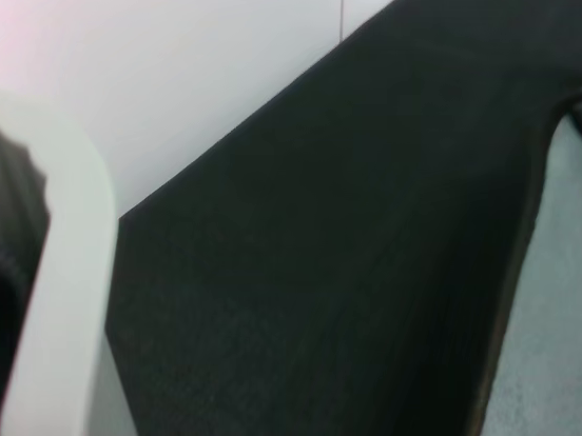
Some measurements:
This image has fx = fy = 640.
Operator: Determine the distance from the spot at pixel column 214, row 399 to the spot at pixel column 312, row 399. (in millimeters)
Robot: Roughly 45 millimeters.
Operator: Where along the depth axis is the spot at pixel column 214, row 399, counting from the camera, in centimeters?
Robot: That's 29.7 centimeters.
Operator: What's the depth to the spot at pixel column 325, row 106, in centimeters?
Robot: Maybe 46.9 centimeters.
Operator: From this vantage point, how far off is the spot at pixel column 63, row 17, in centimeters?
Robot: About 30.5 centimeters from the camera.
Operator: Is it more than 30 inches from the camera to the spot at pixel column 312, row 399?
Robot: no
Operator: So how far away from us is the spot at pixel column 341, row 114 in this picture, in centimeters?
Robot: About 46.2 centimeters.
